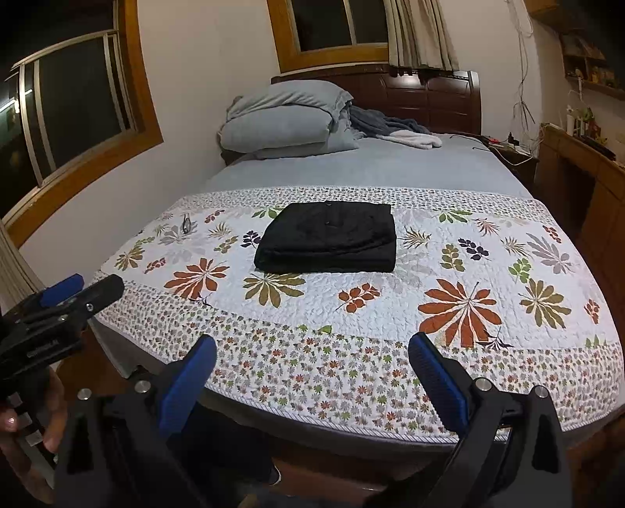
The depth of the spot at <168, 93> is 1231mm.
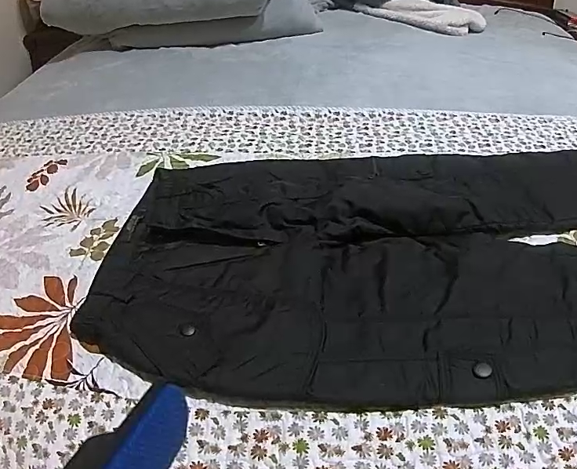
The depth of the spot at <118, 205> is 665mm.
